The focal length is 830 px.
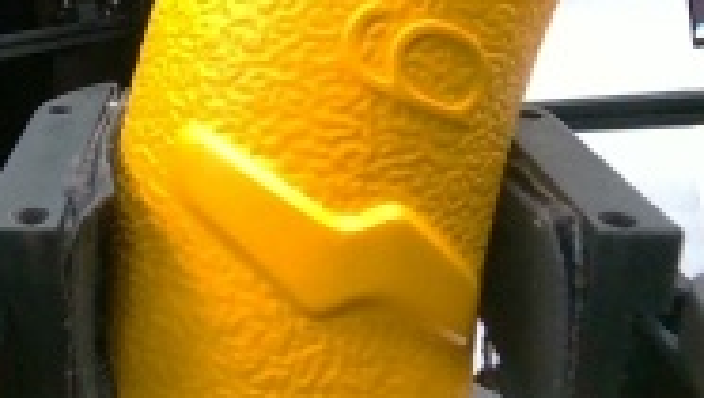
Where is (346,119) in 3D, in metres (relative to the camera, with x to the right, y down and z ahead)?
(-0.001, -0.007, 0.073)

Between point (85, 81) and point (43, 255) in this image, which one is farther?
point (85, 81)

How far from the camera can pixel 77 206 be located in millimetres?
74

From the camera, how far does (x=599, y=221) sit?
77mm

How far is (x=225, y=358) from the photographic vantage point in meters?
0.075

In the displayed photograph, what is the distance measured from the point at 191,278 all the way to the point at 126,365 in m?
0.012

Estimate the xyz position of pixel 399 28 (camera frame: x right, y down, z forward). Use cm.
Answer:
(0.4, -1.5, 7.2)

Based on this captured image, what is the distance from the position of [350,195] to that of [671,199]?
1.657 m

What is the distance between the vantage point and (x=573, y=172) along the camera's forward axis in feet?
0.280

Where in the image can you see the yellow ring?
[327,202]

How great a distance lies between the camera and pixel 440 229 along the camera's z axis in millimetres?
77

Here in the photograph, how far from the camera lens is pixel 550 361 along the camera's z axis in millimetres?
83

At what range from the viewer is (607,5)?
158.2 centimetres

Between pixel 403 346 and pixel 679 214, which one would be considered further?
pixel 679 214

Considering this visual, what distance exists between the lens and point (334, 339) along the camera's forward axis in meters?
0.075
